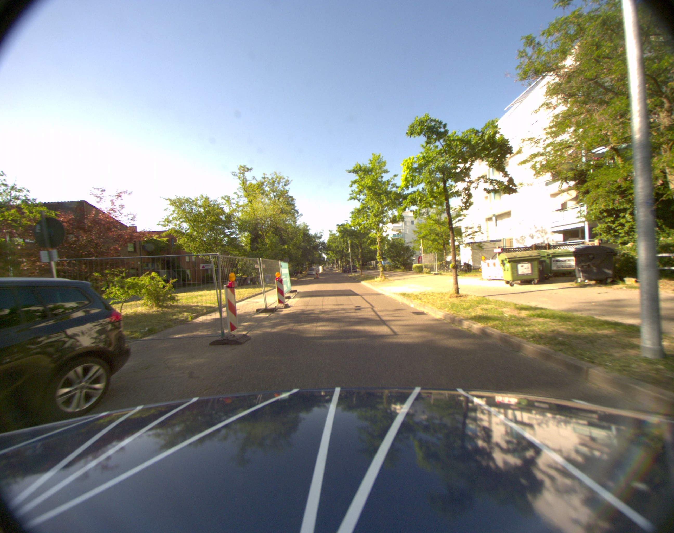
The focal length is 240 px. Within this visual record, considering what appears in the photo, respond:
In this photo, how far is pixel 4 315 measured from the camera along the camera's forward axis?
2339mm

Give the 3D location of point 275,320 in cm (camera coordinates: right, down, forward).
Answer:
(-208, 169, 785)

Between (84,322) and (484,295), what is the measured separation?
10939 millimetres

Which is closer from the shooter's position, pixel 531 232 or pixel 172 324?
pixel 172 324

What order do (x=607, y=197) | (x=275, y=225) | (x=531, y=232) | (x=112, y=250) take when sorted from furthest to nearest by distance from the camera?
(x=275, y=225) > (x=531, y=232) > (x=607, y=197) > (x=112, y=250)

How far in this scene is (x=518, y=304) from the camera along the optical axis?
7357 mm

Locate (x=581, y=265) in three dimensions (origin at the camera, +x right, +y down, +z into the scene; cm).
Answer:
(908, -14, 885)

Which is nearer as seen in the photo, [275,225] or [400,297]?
[400,297]

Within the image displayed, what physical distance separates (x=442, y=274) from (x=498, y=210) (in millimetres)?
12554

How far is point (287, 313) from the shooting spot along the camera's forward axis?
8788 mm

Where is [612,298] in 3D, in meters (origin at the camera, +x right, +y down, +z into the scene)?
(8.08, 0.86, 6.98)

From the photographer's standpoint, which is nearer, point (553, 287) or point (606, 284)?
point (606, 284)

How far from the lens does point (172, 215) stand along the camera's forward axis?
898 inches

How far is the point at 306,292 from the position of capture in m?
16.0

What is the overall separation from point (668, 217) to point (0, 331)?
20.2 m

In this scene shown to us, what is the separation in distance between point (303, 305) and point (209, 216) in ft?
64.3

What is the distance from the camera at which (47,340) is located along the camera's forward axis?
2.55 meters

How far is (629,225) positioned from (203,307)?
64.9 ft

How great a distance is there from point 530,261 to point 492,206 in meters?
21.8

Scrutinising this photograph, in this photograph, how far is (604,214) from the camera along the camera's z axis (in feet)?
36.8

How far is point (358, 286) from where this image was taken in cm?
1851

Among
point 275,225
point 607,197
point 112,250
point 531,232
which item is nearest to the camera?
point 112,250

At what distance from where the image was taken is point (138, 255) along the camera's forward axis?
87.0 feet
